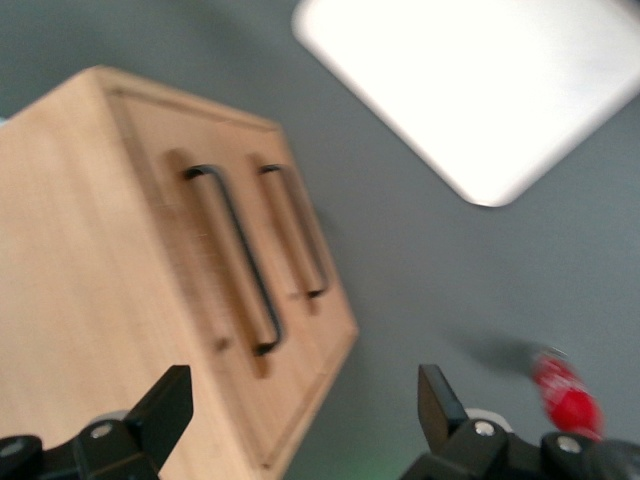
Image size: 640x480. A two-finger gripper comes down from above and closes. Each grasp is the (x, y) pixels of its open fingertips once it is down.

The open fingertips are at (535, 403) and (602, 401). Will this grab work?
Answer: Yes

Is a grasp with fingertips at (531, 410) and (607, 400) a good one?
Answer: Yes

